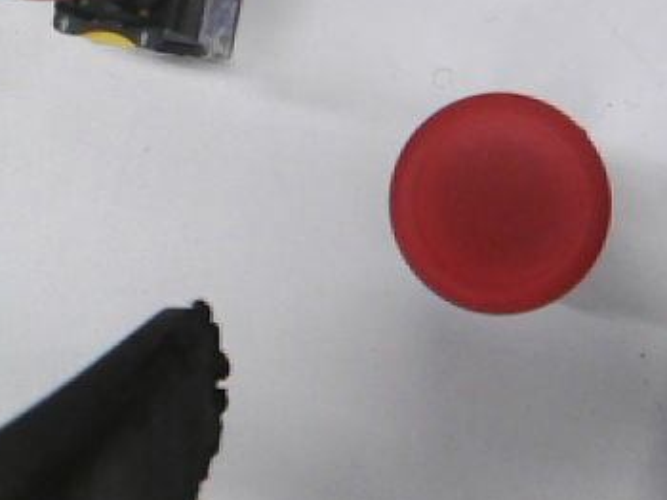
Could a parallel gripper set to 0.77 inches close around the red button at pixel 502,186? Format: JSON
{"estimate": false}
